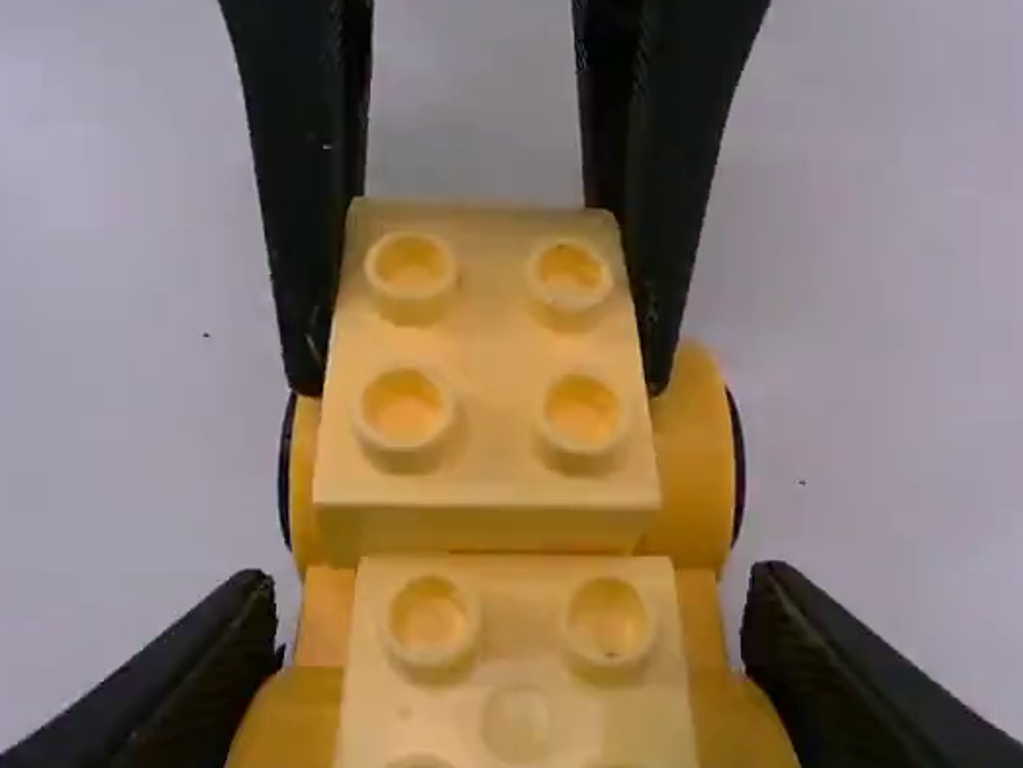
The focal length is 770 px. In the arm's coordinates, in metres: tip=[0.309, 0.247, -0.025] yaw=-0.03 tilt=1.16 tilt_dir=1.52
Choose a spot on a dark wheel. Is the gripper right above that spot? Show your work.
Dark wheel: pixel (739, 469)
Where the gripper would land: (519, 612)
Error right in the image ≈ 0.029 m
Error up in the image ≈ 0.018 m
Image right, in the arm's axes = (cos(yaw), sin(yaw)) = (cos(-0.03), sin(-0.03)) = (1.000, -0.030)
Image up, in the arm's axes = (-sin(yaw), cos(yaw)) = (0.030, 1.000)
Move = error right × image right + error up × image up = 0.029 × (1.000, -0.030) + 0.018 × (0.030, 1.000) = (0.030, 0.017) m
New position = tip + move = (0.309, 0.247) + (0.030, 0.017) = (0.339, 0.264) m
Distance to move = √(0.030² + 0.017²) = 0.034 m
Lined up (within 0.02 m)? 0.034 ≥ 0.02, so no
